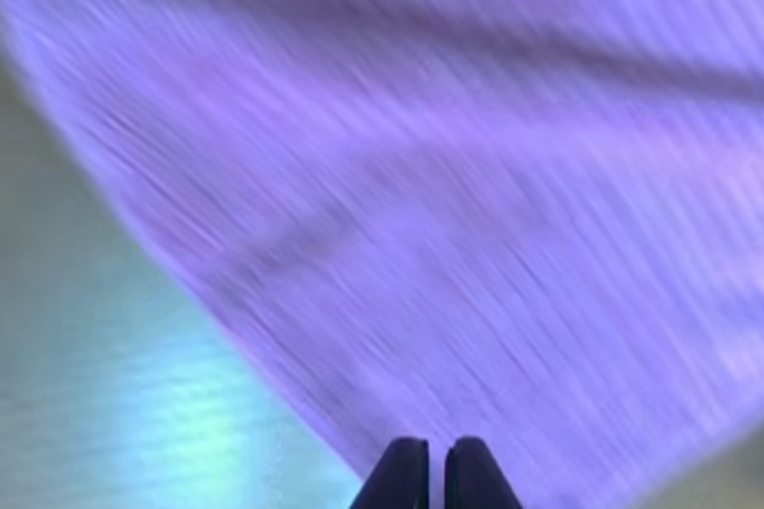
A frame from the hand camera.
Getting the fingertips onto the cloth at (x=539, y=94) requires moving 1.5 inches right, 0.0 inches up and 6.7 inches forward.
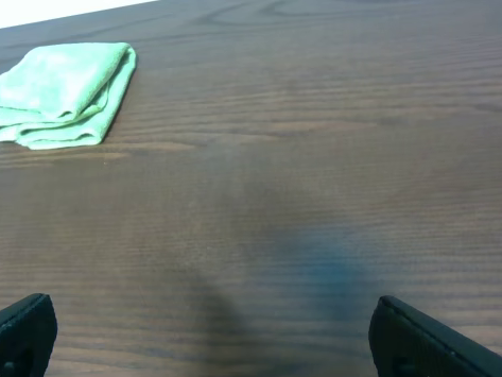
Getting the fingertips onto the green cloth at (x=56, y=96) requires moving 6.2 inches left, 0.2 inches up and 11.4 inches forward.
